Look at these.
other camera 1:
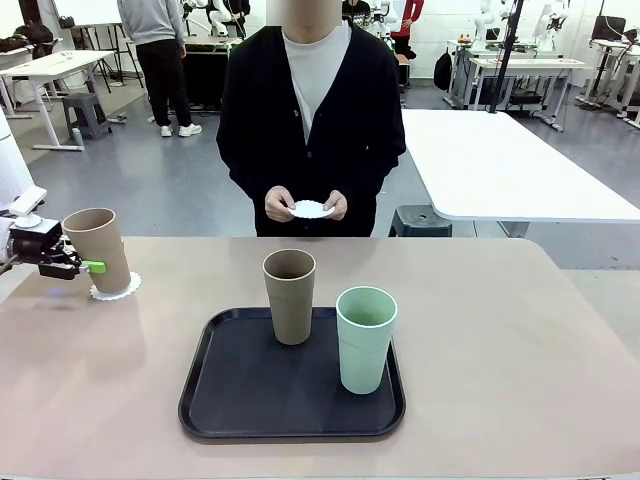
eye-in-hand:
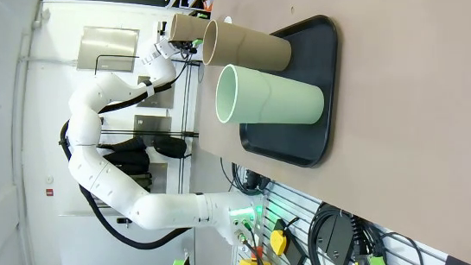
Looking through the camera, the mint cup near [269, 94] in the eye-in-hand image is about 0.439 meters away.
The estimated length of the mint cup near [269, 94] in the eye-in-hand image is 0.176 meters.
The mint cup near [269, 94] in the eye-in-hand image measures 0.075 meters across.
